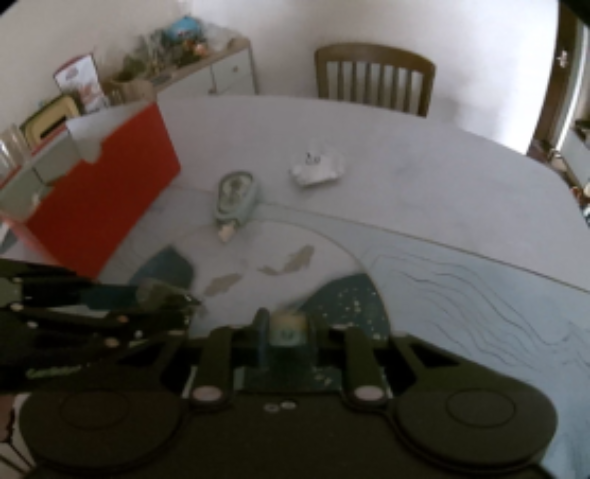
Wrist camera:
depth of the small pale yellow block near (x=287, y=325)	0.124 metres
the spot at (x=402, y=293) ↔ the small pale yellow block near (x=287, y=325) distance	0.120 metres
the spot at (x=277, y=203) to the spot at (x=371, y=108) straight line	0.287 metres
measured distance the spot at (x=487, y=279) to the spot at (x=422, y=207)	0.102 metres
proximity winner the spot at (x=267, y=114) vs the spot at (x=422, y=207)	the spot at (x=422, y=207)
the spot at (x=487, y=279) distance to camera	0.199 metres
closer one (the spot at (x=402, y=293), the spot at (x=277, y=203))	the spot at (x=402, y=293)
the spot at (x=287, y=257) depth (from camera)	0.236 metres
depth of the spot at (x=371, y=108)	0.417 metres
